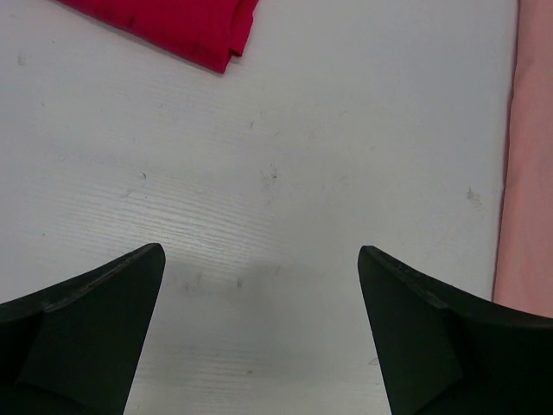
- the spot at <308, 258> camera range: 0.264 m
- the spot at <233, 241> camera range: 0.250 m
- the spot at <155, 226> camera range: 0.236 m
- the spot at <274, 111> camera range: 0.271 m
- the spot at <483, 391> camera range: 0.068 m
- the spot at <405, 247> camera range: 0.288 m
